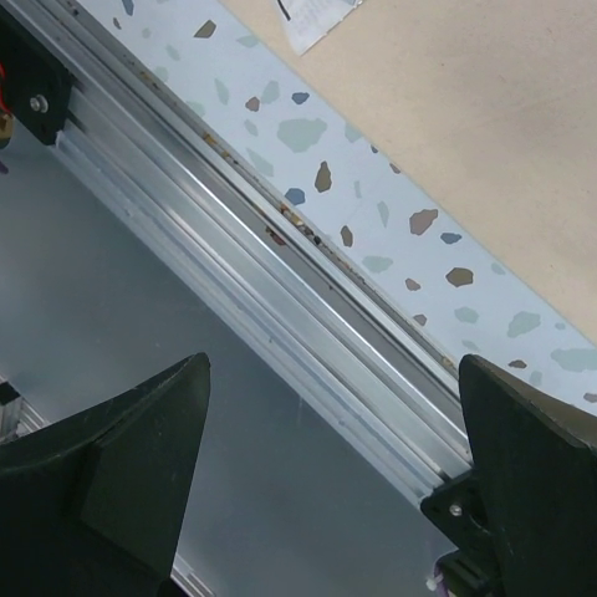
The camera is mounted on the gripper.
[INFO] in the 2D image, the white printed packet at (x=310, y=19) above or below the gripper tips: above
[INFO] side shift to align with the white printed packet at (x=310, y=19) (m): left 0.014
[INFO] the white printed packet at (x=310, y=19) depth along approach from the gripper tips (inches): 7.8
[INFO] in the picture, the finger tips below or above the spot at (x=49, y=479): above
